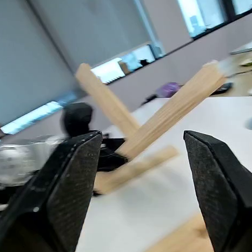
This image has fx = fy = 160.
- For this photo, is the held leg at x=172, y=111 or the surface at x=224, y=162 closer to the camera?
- the surface at x=224, y=162
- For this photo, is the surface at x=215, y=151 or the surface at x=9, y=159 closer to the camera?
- the surface at x=215, y=151
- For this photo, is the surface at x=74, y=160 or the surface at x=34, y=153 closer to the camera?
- the surface at x=74, y=160
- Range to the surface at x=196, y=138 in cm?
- 8.1cm
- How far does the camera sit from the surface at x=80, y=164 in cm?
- 7.3cm
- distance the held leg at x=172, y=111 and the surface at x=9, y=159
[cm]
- 27.6cm
